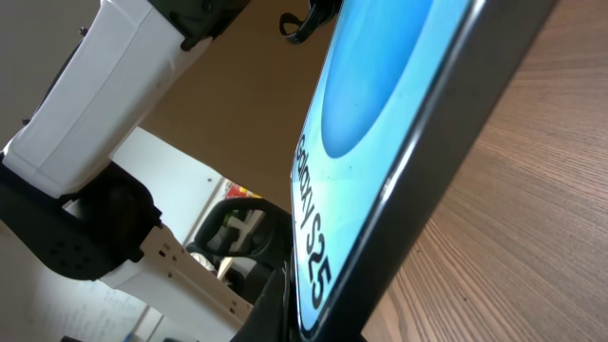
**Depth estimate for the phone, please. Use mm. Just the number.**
42

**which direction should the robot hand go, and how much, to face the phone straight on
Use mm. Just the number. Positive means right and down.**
+11, -51

